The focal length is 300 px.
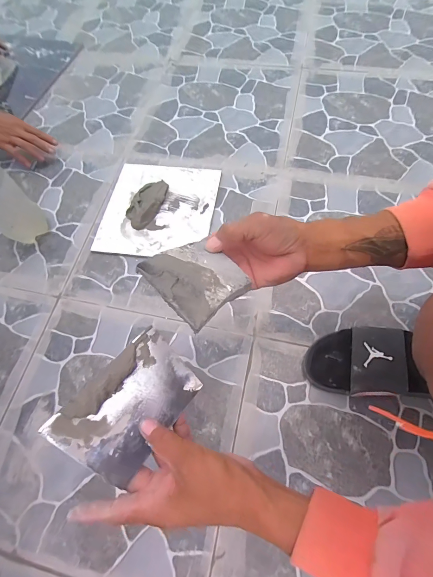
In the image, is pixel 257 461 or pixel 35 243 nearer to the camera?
pixel 257 461

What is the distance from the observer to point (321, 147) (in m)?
0.69

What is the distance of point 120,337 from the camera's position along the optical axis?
1.800 ft

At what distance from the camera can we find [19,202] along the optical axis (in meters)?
0.59

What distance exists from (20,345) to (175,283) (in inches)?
17.80

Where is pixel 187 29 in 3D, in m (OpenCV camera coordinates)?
(-0.086, -0.777, 0.887)

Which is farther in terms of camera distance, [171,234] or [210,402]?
[171,234]

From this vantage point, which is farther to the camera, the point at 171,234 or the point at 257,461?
the point at 171,234

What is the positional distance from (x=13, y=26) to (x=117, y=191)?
2.649 feet

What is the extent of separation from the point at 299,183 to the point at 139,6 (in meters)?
0.85

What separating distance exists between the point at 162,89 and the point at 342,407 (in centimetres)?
87.5

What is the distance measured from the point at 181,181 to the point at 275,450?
0.56m

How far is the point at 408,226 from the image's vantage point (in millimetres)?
315

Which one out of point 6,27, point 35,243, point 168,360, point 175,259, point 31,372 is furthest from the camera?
point 6,27

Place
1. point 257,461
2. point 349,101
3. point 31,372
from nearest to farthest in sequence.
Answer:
point 257,461 → point 31,372 → point 349,101

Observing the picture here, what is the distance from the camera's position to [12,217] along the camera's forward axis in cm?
59.0

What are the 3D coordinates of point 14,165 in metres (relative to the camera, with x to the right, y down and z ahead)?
(-0.501, -0.304, 0.731)

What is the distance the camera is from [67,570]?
0.42m

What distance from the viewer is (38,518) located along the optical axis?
0.44 meters

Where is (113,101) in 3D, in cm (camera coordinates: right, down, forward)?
(-27.7, -50.4, 79.3)

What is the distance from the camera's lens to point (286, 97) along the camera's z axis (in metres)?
0.76

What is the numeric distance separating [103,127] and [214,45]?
415 millimetres

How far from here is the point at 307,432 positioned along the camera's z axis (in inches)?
18.28
